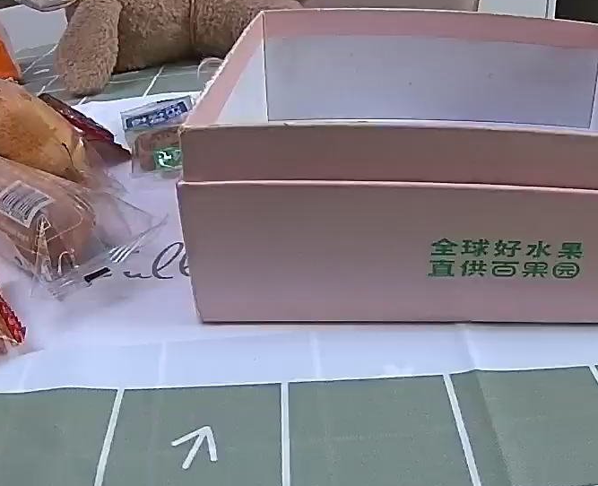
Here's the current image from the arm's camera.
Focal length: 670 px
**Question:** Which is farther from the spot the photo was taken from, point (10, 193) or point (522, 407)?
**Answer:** point (10, 193)

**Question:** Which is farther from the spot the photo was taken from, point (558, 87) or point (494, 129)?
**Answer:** point (558, 87)

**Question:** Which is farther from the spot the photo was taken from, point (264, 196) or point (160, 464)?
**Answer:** point (264, 196)

